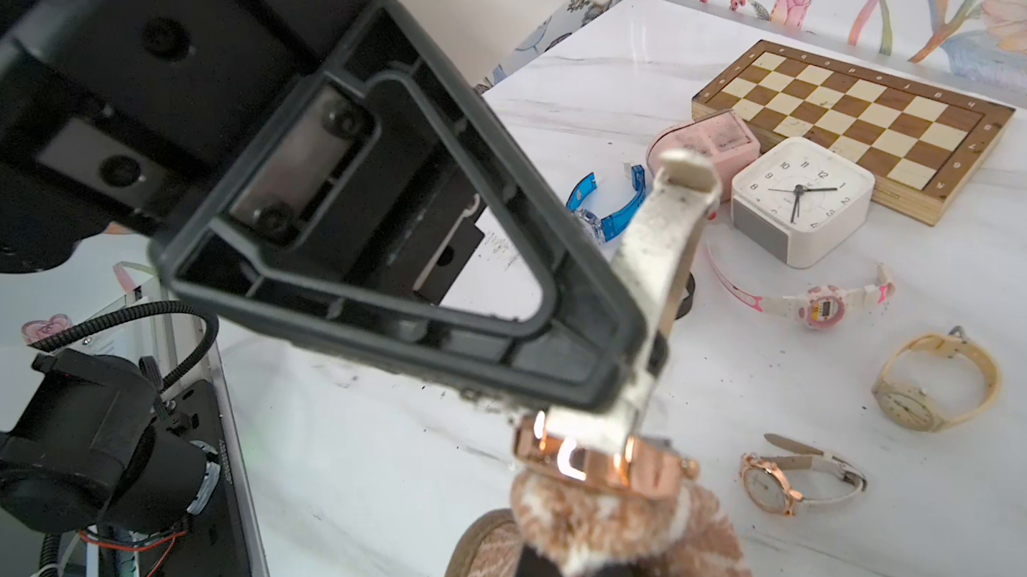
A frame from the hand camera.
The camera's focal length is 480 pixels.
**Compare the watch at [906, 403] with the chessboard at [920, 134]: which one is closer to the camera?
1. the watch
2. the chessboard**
1

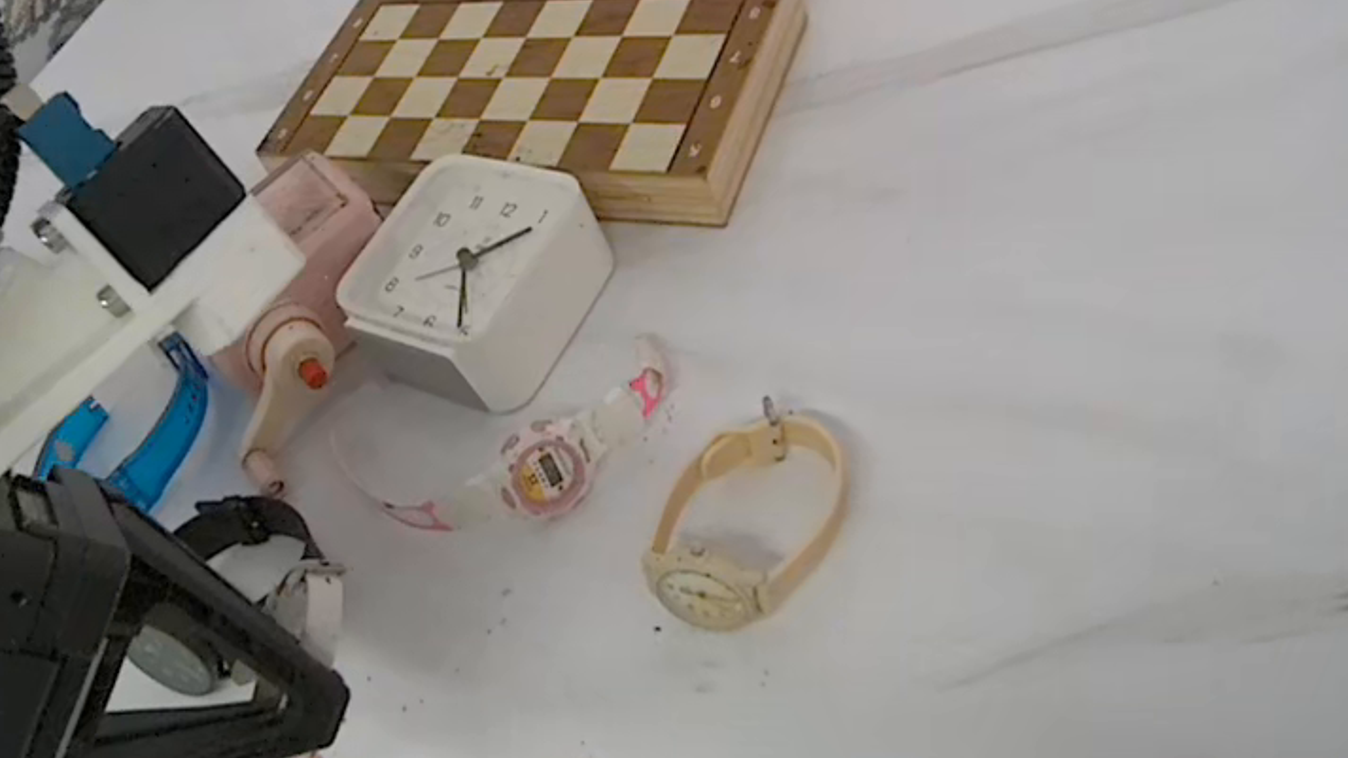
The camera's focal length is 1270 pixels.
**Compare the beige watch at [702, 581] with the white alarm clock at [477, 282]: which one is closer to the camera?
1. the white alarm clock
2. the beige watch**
2

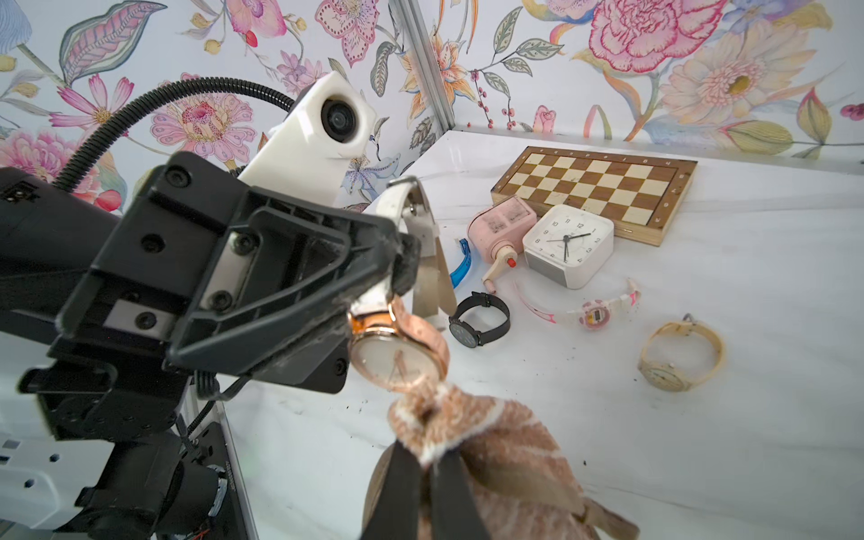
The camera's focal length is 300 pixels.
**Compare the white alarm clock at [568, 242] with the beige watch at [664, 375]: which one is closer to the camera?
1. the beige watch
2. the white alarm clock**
1

